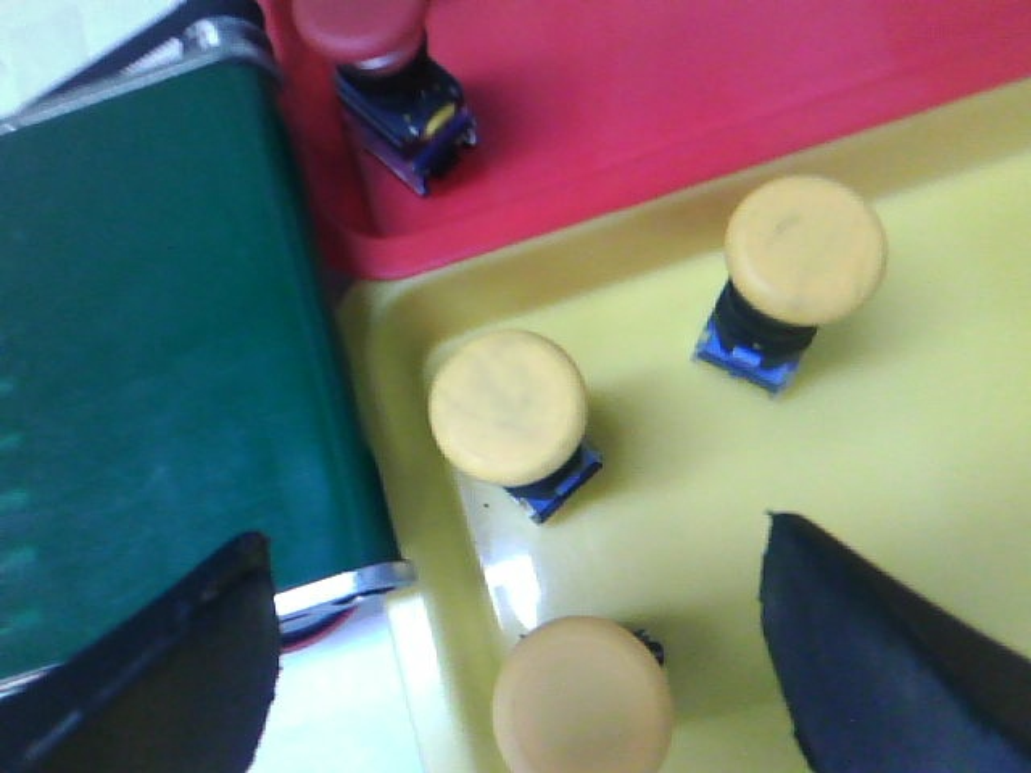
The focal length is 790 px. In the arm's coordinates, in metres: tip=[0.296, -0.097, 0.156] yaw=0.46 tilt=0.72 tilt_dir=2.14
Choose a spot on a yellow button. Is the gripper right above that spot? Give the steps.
Yellow button: at (807, 245)
Going straight down, the gripper lands at: (558, 612)
Gap right in the image ≈ 0.064 m
Gap up in the image ≈ 0.083 m
Image right, in the arm's axes = (cos(yaw), sin(yaw)) = (cos(0.46), sin(0.46)) = (0.896, 0.444)
Image up, in the arm's axes = (-sin(yaw), cos(yaw)) = (-0.444, 0.896)
Move = gap right × image right + gap up × image up = 0.064 × (0.896, 0.444) + 0.083 × (-0.444, 0.896) = (0.020, 0.103) m
Goal = tip + move = (0.296, -0.097) + (0.020, 0.103) = (0.316, 0.006) m
Distance to move = √(0.020² + 0.103²) = 0.105 m
Lined up (within 0.02 m)? 0.105 ≥ 0.02, so no
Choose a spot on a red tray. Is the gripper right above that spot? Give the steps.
Red tray: at (609, 103)
Going straight down, the gripper lands at: (558, 612)
Gap right in the image ≈ 0.021 m
Gap up in the image ≈ 0.180 m
Image right, in the arm's axes = (cos(yaw), sin(yaw)) = (cos(0.46), sin(0.46)) = (0.896, 0.444)
Image up, in the arm's axes = (-sin(yaw), cos(yaw)) = (-0.444, 0.896)
Move = gap right × image right + gap up × image up = 0.021 × (0.896, 0.444) + 0.180 × (-0.444, 0.896) = (-0.061, 0.171) m
Goal = tip + move = (0.296, -0.097) + (-0.061, 0.171) = (0.235, 0.074) m
Distance to move = √((-0.061)² + 0.171²) = 0.182 m
Lined up (within 0.02 m)? 0.182 ≥ 0.02, so no
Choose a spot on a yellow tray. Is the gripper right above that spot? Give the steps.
Yellow tray: at (896, 442)
Going straight down, the gripper lands at: (558, 612)
Gap right in the image ≈ 0.102 m
Gap up in the image ≈ 0.053 m
Image right, in the arm's axes = (cos(yaw), sin(yaw)) = (cos(0.46), sin(0.46)) = (0.896, 0.444)
Image up, in the arm's axes = (-sin(yaw), cos(yaw)) = (-0.444, 0.896)
Move = gap right × image right + gap up × image up = 0.102 × (0.896, 0.444) + 0.053 × (-0.444, 0.896) = (0.068, 0.093) m
Goal = tip + move = (0.296, -0.097) + (0.068, 0.093) = (0.364, -0.004) m
Distance to move = √(0.068² + 0.093²) = 0.115 m
Lined up (within 0.02 m)? 0.115 ≥ 0.02, so no
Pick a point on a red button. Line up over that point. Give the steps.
Red button: at (377, 33)
Going straight down, the gripper lands at: (558, 612)
Gap right in the image ≈ -0.043 m
Gap up in the image ≈ 0.150 m
Image right, in the arm's axes = (cos(yaw), sin(yaw)) = (cos(0.46), sin(0.46)) = (0.896, 0.444)
Image up, in the arm's axes = (-sin(yaw), cos(yaw)) = (-0.444, 0.896)
Move = gap right × image right + gap up × image up = -0.043 × (0.896, 0.444) + 0.150 × (-0.444, 0.896) = (-0.105, 0.115) m
Goal = tip + move = (0.296, -0.097) + (-0.105, 0.115) = (0.191, 0.018) m
Distance to move = √((-0.105)² + 0.115²) = 0.156 m
Lined up before the move (within 0.02 m)? 0.156 ≥ 0.02, so no
